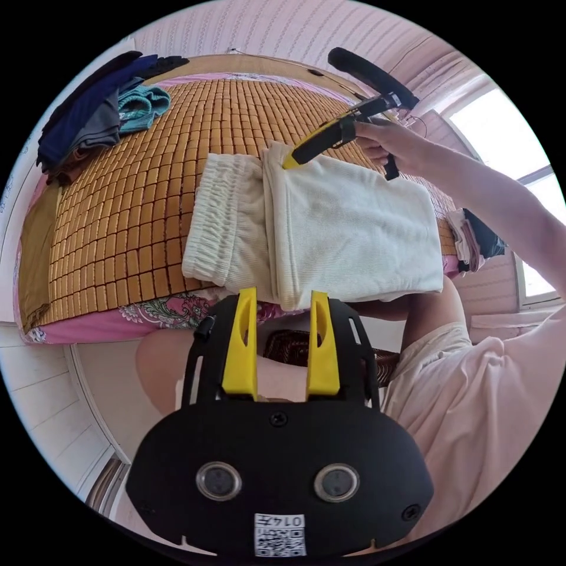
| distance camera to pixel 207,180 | 19cm. |
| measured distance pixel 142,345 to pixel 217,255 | 22cm. |
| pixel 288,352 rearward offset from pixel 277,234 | 39cm. |
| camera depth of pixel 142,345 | 21cm. |
